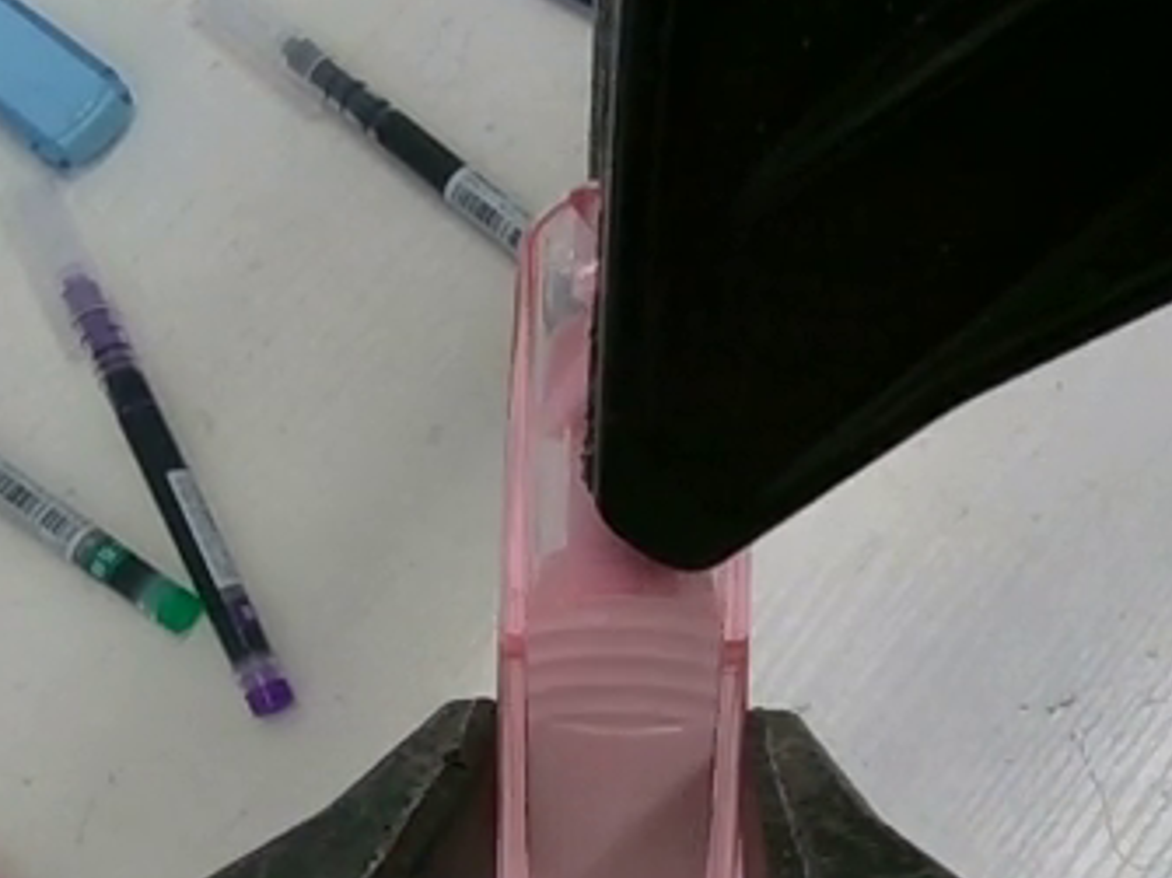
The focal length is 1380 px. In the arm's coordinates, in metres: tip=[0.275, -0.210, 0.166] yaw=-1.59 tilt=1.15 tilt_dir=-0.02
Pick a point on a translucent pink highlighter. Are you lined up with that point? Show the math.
Translucent pink highlighter: pixel (620, 645)
Where the gripper would land if lowered vertically: (620, 741)
Offset right in the image: about 0.001 m
Offset up in the image: about 0.006 m
Image right, in the arm's axes = (cos(yaw), sin(yaw)) = (cos(-1.59), sin(-1.59)) = (-0.019, -1.000)
Image up, in the arm's axes = (-sin(yaw), cos(yaw)) = (1.000, -0.019)
Move = offset right * image right + offset up * image up = 0.001 * (-0.019, -1.000) + 0.006 * (1.000, -0.019) = (0.006, -0.001) m
Target = tip + move = (0.275, -0.210) + (0.006, -0.001) = (0.281, -0.211) m
Length of the move = sqrt(0.006^2 + (-0.001)^2) = 0.006 m
Lined up (within 0.02 m)? 0.006 < 0.02, so yes
